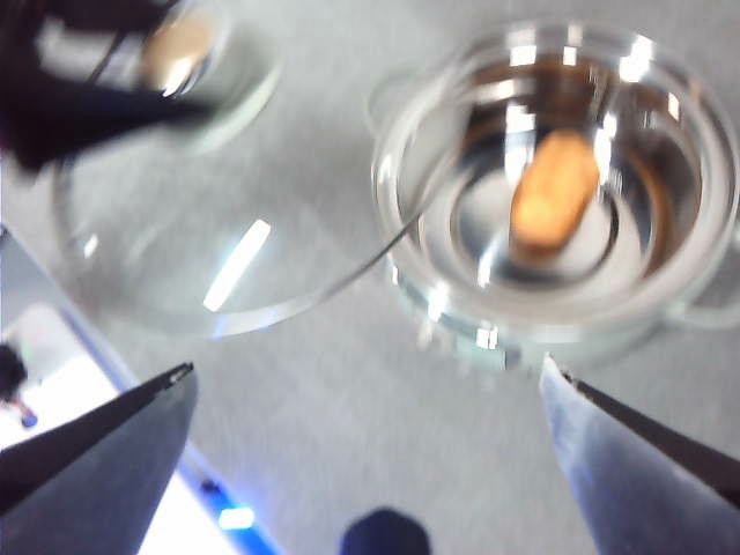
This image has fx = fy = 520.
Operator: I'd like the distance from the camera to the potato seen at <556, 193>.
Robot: 38.4 centimeters
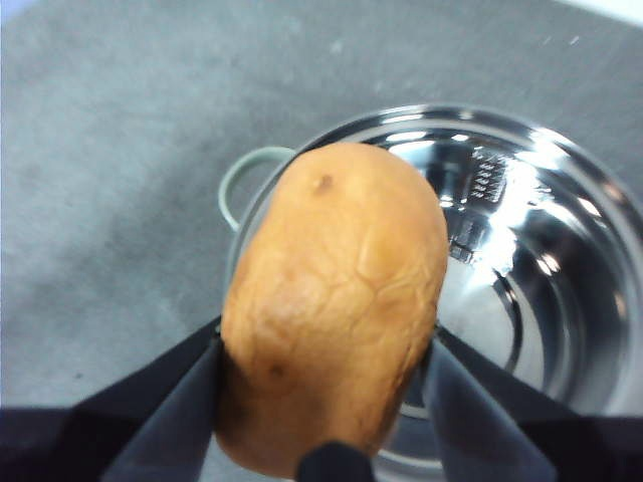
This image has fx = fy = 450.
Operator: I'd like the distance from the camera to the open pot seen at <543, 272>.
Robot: 30.1 centimeters
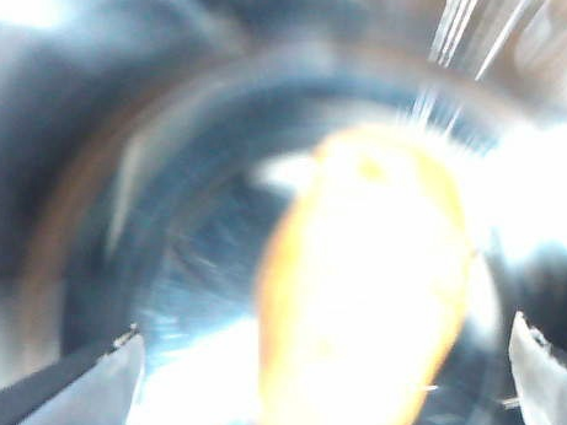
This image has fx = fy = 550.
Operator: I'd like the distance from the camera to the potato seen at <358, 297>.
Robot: 13.5 centimeters
